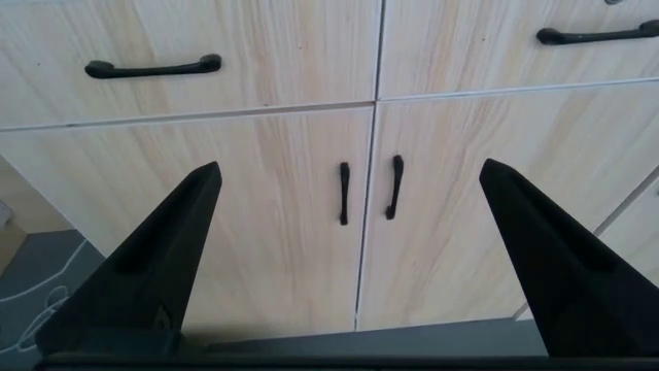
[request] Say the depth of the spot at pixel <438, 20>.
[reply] Estimated at 320 mm.
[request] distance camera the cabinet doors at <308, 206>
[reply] I'd say 512 mm.
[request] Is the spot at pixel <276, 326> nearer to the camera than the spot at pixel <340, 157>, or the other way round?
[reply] The spot at pixel <340, 157> is nearer.
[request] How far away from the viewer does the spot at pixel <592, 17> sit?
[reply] 335 mm or so.
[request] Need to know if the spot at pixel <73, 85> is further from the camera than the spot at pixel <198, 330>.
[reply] no
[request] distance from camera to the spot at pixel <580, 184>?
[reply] About 541 mm.
